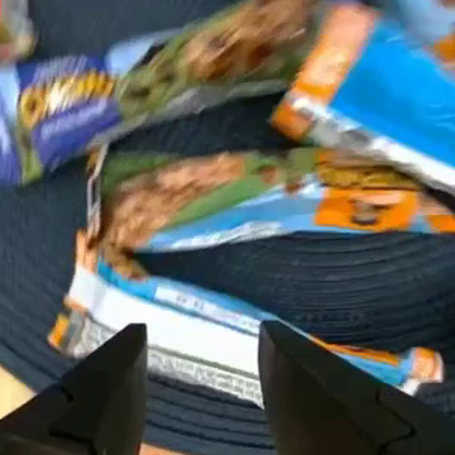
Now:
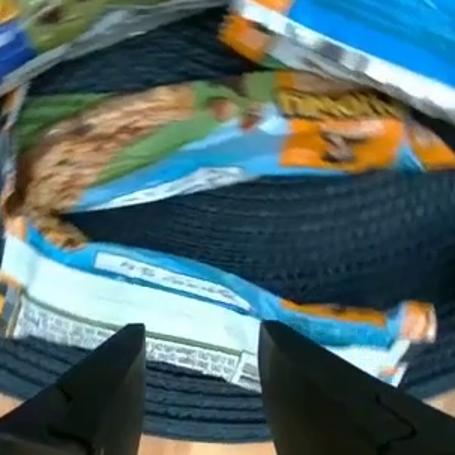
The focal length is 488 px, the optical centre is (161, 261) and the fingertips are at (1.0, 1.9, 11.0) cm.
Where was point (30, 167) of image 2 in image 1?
[111, 211]
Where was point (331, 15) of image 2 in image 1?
[362, 108]
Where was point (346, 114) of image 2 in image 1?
[371, 186]
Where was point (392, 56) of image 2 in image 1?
[411, 142]
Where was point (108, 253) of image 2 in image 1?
[166, 287]
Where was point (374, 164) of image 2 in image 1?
[393, 227]
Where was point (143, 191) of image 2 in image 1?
[199, 237]
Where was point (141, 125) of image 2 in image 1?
[203, 183]
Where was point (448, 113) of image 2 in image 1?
[454, 189]
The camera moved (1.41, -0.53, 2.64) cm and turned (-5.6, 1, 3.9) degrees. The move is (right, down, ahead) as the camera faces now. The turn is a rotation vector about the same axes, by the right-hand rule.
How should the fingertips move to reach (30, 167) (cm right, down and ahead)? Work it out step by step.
In image 1: (111, 211)
Lens distortion: small
Without the rotation = (111, 211) rotated by (5.6, -1, -3.9) degrees = (97, 166)
Shift in x = 97 − 30 = 67 px
Pixels from centre = 97 − 161 = -64 px
Depth = (focal length × move right − pixels from centre × move ahead) ÷ shift = (488 × 1.41 − (-64) × 2.64) ÷ 67 = (688.08 − (-168.96)) ÷ 67 = 857.04 ÷ 67 = 12.8 cm
Right of the camera = (x − centre x) × depth ÷ focal length = (30 − 161) × 12.8 ÷ 488 = -3.4 cm
Down from the camera = (y − centre y) × depth ÷ focal length = (167 − 261) × 12.8 ÷ 488 = -2.5 cm
Offset = (right, down, depth) − fingertips = (-3.4, -2.5, 12.8) − (1.0, 1.9, 11.0) = (-4.4, -4.4, 1.8) cm
Would the fingertips close on that exact spot? no
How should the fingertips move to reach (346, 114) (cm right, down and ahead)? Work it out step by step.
In image 1: (371, 186)
Lens distortion: small, but the point shifts too little to triangulate reliably
Depth by eye ≈ 12.3 cm
Right of the camera = (x − centre x) × depth ÷ focal length = (346 − 161) × 12.3 ÷ 488 = 4.7 cm
Down from the camera = (y − centre y) × depth ÷ focal length = (114 − 261) × 12.3 ÷ 488 = -3.7 cm
Offset = (right, down, depth) − fingertips = (4.7, -3.7, 12.3) − (1.0, 1.9, 11.0) = (3.7, -5.6, 1.3) cm
Would the fingertips close on that exact spot? no
